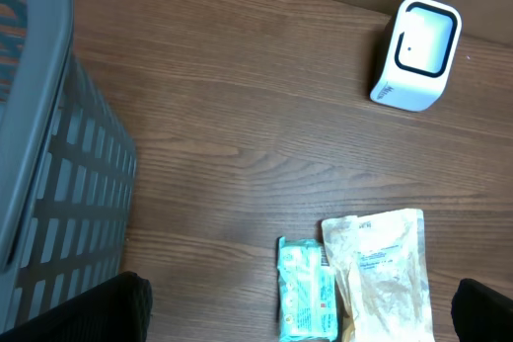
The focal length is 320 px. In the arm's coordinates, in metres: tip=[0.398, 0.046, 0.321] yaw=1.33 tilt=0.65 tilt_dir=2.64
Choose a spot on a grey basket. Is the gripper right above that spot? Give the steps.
Grey basket: pixel (59, 149)
Where the gripper would land: (250, 246)
Error right in the picture ≈ -0.121 m
Error up in the picture ≈ 0.064 m
Picture right, in the arm's axes = (cos(yaw), sin(yaw)) = (cos(1.33), sin(1.33)) = (0.238, 0.971)
Picture up, in the arm's axes = (-sin(yaw), cos(yaw)) = (-0.971, 0.238)
Move = error right · picture right + error up · picture up = -0.121 · (0.238, 0.971) + 0.064 · (-0.971, 0.238) = (-0.091, -0.102) m
New position = tip + move = (0.398, 0.046) + (-0.091, -0.102) = (0.307, -0.056) m
Distance to move = √((-0.091)² + (-0.102)²) = 0.137 m
Lined up (within 0.02 m)? 0.137 ≥ 0.02, so no
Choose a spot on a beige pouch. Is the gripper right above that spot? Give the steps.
Beige pouch: pixel (375, 242)
Where the gripper would land: (250, 246)
Error right in the picture ≈ 0.161 m
Error up in the picture ≈ 0.006 m
Picture right, in the arm's axes = (cos(yaw), sin(yaw)) = (cos(1.33), sin(1.33)) = (0.238, 0.971)
Picture up, in the arm's axes = (-sin(yaw), cos(yaw)) = (-0.971, 0.238)
Move = error right · picture right + error up · picture up = 0.161 · (0.238, 0.971) + 0.006 · (-0.971, 0.238) = (0.032, 0.158) m
New position = tip + move = (0.398, 0.046) + (0.032, 0.158) = (0.430, 0.204) m
Distance to move = √(0.032² + 0.158²) = 0.161 m
Lined up (within 0.02 m)? 0.161 ≥ 0.02, so no
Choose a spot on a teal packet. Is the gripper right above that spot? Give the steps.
Teal packet: pixel (308, 322)
Where the gripper would land: (250, 246)
Error right in the picture ≈ 0.070 m
Error up in the picture ≈ -0.089 m
Picture right, in the arm's axes = (cos(yaw), sin(yaw)) = (cos(1.33), sin(1.33)) = (0.238, 0.971)
Picture up, in the arm's axes = (-sin(yaw), cos(yaw)) = (-0.971, 0.238)
Move = error right · picture right + error up · picture up = 0.070 · (0.238, 0.971) + (-0.089) · (-0.971, 0.238) = (0.103, 0.047) m
New position = tip + move = (0.398, 0.046) + (0.103, 0.047) = (0.501, 0.093) m
Distance to move = √(0.103² + 0.047²) = 0.113 m
Lined up (within 0.02 m)? 0.113 ≥ 0.02, so no
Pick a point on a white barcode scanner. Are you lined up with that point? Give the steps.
White barcode scanner: pixel (421, 33)
Where the gripper would land: (250, 246)
Error right in the picture ≈ 0.208 m
Error up in the picture ≈ 0.273 m
Picture right, in the arm's axes = (cos(yaw), sin(yaw)) = (cos(1.33), sin(1.33)) = (0.238, 0.971)
Picture up, in the arm's axes = (-sin(yaw), cos(yaw)) = (-0.971, 0.238)
Move = error right · picture right + error up · picture up = 0.208 · (0.238, 0.971) + 0.273 · (-0.971, 0.238) = (-0.216, 0.267) m
New position = tip + move = (0.398, 0.046) + (-0.216, 0.267) = (0.182, 0.313) m
Distance to move = √((-0.216)² + 0.267²) = 0.343 m
Lined up (within 0.02 m)? 0.343 ≥ 0.02, so no
